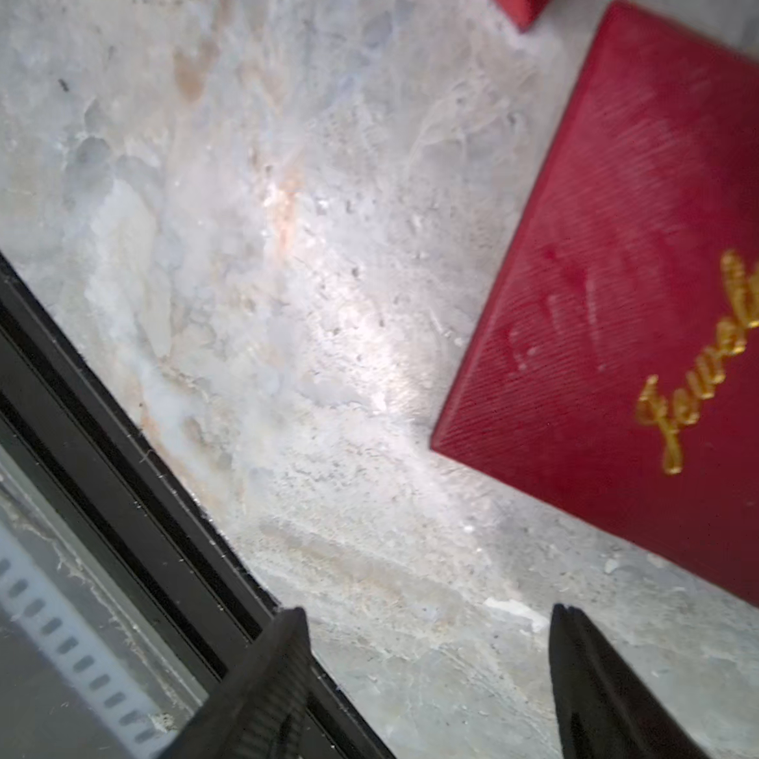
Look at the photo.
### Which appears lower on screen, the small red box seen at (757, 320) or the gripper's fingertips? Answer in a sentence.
In the frame, the gripper's fingertips appear lower than the small red box seen at (757, 320).

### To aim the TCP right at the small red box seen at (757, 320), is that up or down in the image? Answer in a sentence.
Shift up, then it points at the small red box seen at (757, 320).

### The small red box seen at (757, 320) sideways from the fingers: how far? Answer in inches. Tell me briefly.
Around 2.3 in right.

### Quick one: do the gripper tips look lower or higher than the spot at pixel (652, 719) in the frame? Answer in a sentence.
The gripper tips are higher in the frame.

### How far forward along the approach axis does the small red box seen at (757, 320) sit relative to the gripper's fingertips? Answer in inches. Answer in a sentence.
The small red box seen at (757, 320) is 0.5 in ahead.

